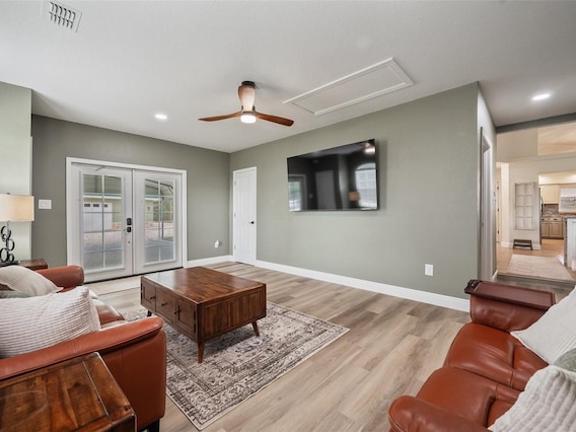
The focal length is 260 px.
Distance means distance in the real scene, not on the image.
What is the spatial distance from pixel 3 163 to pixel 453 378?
14.2 ft

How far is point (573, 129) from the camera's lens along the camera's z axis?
509cm

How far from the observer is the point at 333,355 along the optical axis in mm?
2083

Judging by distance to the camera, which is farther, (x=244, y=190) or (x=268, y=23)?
(x=244, y=190)

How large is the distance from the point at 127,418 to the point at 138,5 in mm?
2333

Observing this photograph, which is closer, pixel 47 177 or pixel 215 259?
pixel 47 177

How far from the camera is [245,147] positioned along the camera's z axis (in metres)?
5.66

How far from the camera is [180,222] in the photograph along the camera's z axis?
5349 mm

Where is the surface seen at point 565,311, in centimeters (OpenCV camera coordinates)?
(130, 45, 119)

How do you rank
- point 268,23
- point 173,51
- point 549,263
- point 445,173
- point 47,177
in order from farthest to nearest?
point 549,263, point 47,177, point 445,173, point 173,51, point 268,23

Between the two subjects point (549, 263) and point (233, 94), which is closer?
point (233, 94)

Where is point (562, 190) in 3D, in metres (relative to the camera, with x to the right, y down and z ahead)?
(10.05, -0.95, 9.27)

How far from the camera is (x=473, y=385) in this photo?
1030mm

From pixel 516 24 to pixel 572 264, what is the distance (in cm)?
524

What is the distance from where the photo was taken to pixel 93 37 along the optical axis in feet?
7.00

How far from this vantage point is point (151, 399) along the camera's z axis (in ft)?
4.06

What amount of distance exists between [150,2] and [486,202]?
4.28 metres

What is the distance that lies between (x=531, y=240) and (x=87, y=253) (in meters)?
10.6

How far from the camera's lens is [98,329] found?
122cm

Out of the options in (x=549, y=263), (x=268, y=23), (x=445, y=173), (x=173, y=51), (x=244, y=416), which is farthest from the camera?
(x=549, y=263)

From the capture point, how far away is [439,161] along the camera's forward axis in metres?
3.09

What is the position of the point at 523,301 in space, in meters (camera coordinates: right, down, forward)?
(1.37, 0.50, 1.47)

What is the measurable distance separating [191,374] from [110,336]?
97 centimetres
